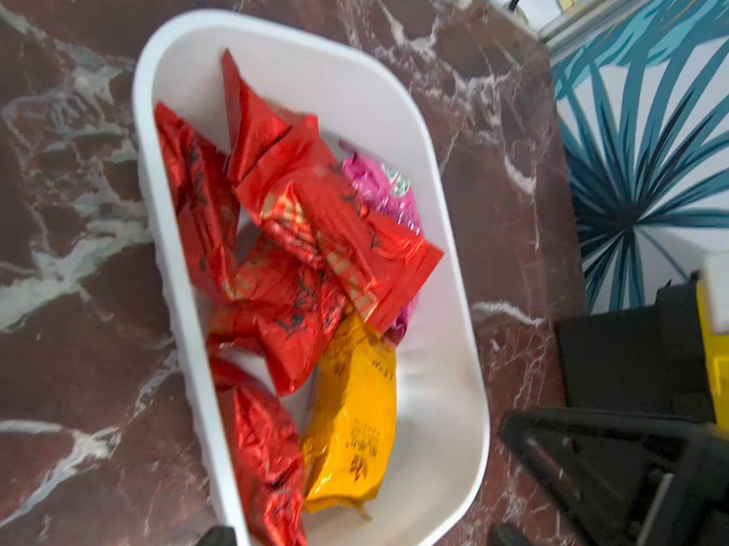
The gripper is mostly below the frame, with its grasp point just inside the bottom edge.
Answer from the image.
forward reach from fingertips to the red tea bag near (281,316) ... 11.1 cm
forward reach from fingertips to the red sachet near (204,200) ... 11.3 cm
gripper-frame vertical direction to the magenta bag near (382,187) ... up
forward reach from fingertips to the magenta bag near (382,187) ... 16.6 cm
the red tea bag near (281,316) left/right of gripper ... left
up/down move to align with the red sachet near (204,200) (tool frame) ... 5.4 cm up
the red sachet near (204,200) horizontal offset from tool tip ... 6.8 cm left
